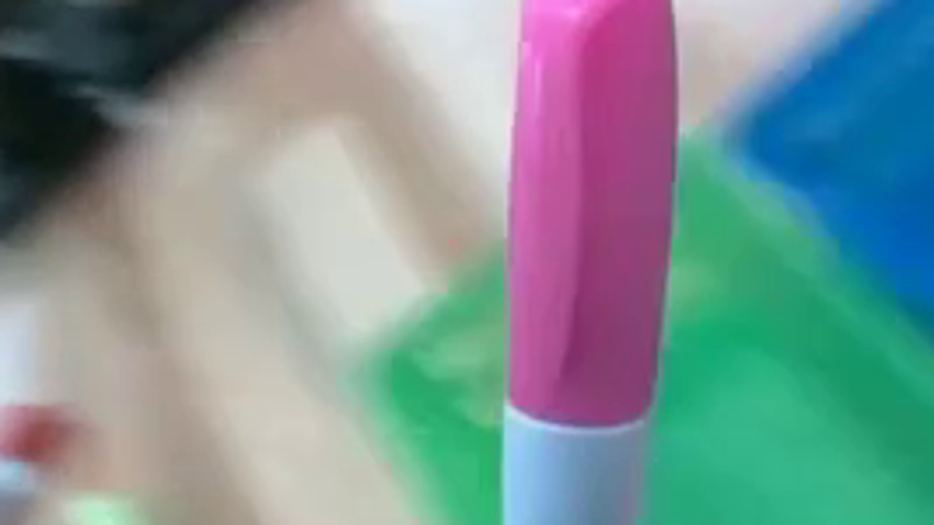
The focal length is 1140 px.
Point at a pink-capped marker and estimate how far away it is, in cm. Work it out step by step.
Position in the image: (585, 316)
Opposite edges: (510, 377), (656, 384)
Apparent size = √((656 - 510)² + (384 - 377)²) = 146 px
Actual size ≈ 1.1 cm
Distance from the camera = focal length × actual size / apparent size = 1140 × 1.1 / 146 = 8.6 cm
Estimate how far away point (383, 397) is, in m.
0.317
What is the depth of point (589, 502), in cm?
9.1
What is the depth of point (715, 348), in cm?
33.4
